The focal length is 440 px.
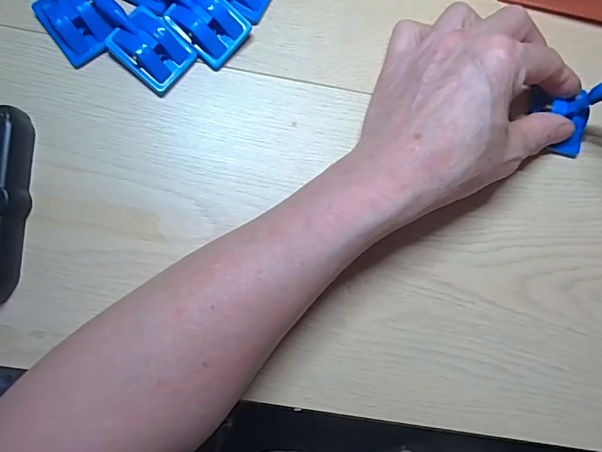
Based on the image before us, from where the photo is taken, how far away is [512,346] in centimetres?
27.5

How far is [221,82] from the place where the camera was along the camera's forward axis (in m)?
0.27

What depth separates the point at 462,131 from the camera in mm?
214

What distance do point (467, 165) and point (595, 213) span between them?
0.428 feet

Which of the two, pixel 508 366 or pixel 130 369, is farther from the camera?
pixel 508 366

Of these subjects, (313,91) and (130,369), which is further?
(313,91)

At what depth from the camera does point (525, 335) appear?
27.6cm

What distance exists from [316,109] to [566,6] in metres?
0.17

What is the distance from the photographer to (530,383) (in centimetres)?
27.4

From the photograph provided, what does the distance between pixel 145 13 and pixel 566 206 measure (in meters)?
0.29

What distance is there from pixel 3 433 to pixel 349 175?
0.19 metres

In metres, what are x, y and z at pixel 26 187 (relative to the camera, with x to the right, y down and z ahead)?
(-0.159, -0.023, 0.245)

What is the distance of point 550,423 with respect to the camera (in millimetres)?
273

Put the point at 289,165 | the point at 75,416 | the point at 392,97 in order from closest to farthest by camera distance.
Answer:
the point at 75,416 < the point at 392,97 < the point at 289,165

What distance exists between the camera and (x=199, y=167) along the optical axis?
260 mm

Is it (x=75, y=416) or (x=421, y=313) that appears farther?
(x=421, y=313)

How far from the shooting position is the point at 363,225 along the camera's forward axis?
0.683 feet

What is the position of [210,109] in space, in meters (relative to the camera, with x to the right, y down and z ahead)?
(-0.056, -0.072, 0.265)

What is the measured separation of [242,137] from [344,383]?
0.16 metres

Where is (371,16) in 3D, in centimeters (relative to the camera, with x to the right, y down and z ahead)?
(4.5, -13.6, 28.3)

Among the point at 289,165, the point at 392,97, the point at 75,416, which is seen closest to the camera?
the point at 75,416

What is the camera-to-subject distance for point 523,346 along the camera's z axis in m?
0.28

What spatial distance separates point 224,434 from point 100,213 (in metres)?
0.40
